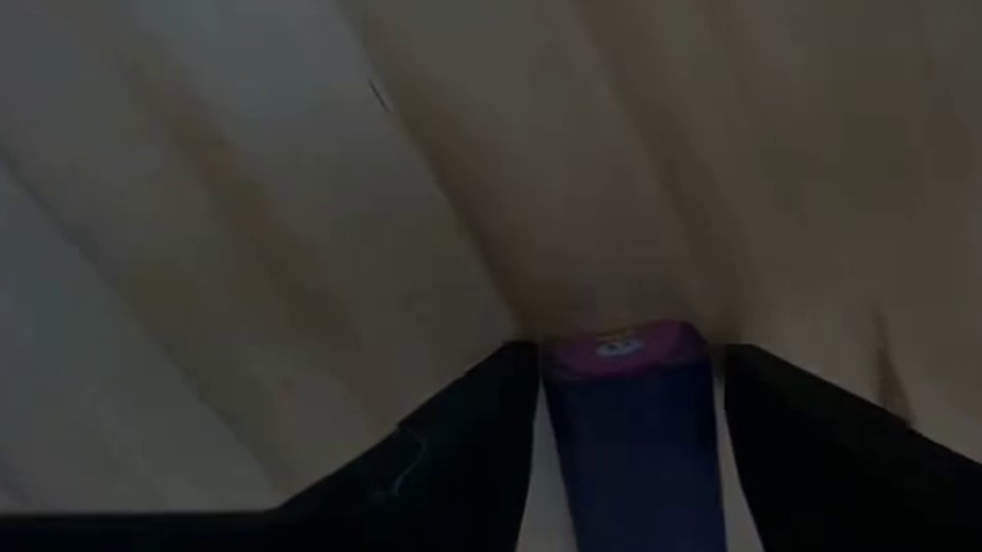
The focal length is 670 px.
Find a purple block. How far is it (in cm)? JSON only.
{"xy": [620, 423], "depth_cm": 10.0}
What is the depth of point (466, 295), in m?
0.101
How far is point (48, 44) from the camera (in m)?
0.084
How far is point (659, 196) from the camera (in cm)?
9.9
